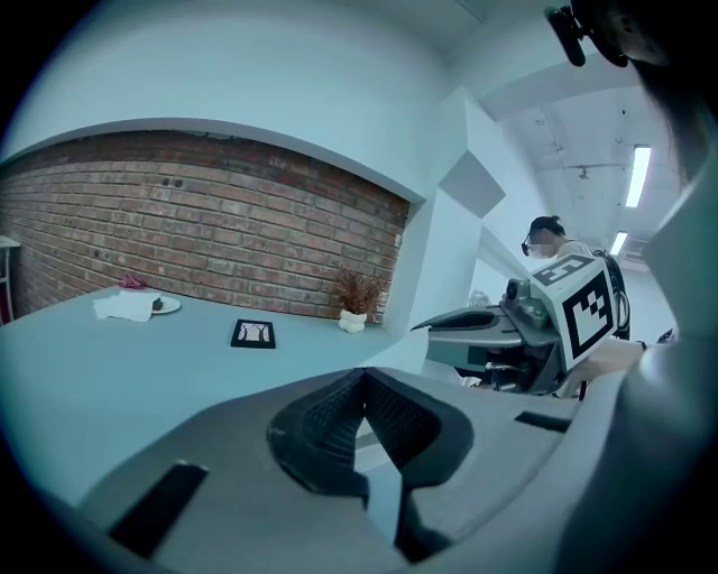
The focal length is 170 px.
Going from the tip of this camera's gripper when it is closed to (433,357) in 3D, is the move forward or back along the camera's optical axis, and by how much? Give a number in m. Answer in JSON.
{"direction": "forward", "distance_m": 0.034}

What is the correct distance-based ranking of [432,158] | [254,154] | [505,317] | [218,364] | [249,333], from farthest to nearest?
[432,158] → [254,154] → [249,333] → [218,364] → [505,317]

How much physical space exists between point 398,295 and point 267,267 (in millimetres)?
610

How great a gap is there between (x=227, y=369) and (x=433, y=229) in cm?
85.6

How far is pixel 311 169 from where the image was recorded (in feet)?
2.076

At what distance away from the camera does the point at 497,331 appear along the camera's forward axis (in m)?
0.119

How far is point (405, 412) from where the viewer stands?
6.5 centimetres

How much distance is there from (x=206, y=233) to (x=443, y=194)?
1.040 metres

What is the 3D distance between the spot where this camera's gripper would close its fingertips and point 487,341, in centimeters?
9.3

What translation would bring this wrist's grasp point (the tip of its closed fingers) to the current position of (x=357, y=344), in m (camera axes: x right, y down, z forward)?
(-0.019, 0.152, 0.465)

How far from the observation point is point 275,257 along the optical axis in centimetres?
64.2

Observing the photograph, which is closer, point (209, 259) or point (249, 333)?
point (249, 333)

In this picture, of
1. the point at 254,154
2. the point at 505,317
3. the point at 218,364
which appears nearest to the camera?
the point at 505,317

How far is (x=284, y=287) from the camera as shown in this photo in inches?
26.56

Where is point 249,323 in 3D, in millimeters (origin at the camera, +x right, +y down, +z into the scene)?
(-352, 118, 477)

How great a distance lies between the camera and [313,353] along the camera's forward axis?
44.0 cm

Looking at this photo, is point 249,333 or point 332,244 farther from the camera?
point 332,244

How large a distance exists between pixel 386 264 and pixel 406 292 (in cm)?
18.3

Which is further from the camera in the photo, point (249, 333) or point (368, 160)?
point (368, 160)

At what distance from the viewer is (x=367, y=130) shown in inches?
22.18

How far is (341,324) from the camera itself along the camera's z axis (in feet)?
2.200

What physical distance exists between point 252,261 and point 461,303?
103.3 centimetres

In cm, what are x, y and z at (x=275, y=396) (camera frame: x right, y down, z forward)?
(-3.8, 5.0, 6.4)

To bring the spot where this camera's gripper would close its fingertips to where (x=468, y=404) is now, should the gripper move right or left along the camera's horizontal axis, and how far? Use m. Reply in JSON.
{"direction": "right", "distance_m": 0.035}

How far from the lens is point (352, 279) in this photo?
2.186 feet

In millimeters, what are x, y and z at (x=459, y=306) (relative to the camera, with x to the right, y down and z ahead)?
(540, 111, 847)

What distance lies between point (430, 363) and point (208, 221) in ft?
2.690
